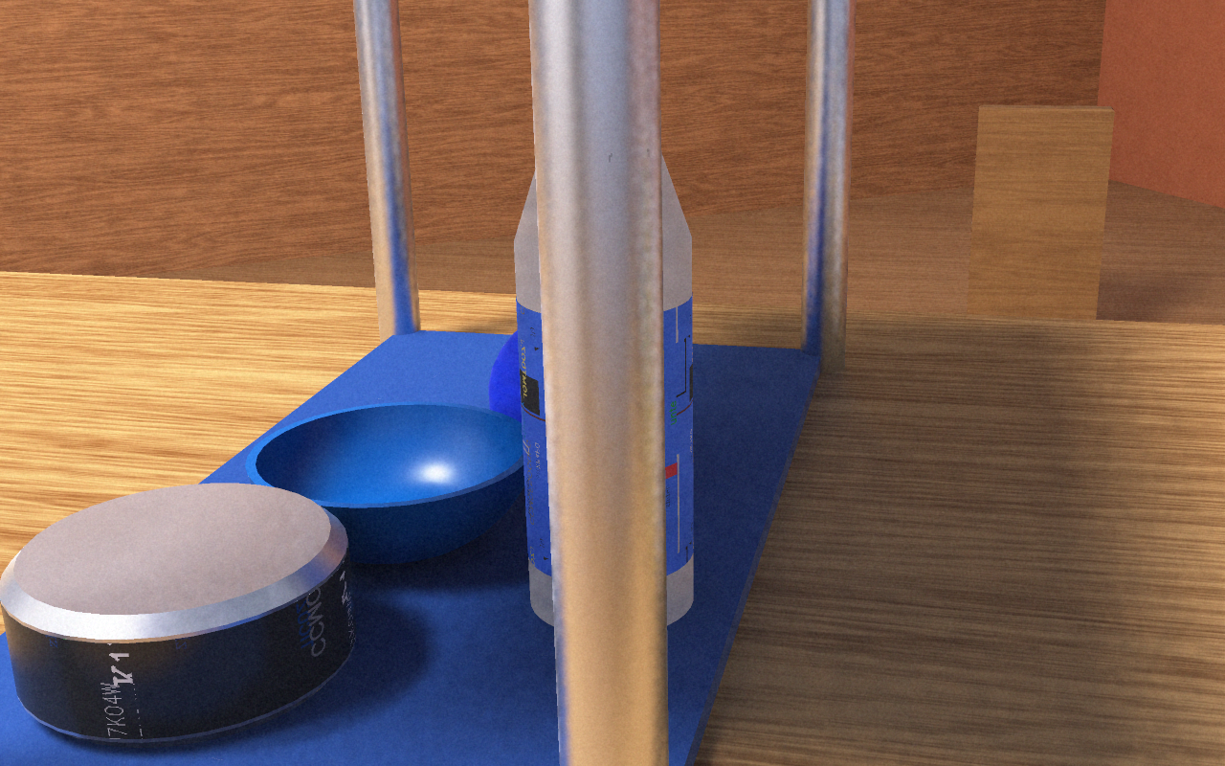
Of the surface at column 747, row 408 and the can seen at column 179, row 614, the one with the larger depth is the surface at column 747, row 408.
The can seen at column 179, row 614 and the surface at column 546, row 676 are 93 millimetres apart.
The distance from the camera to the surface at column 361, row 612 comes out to 396 millimetres.
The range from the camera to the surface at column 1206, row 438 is 525 millimetres.
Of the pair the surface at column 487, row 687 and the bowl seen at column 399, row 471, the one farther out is the bowl seen at column 399, row 471.
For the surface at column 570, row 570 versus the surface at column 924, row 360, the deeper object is the surface at column 924, row 360.
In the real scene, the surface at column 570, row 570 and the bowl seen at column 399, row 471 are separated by 247 millimetres, point to point.
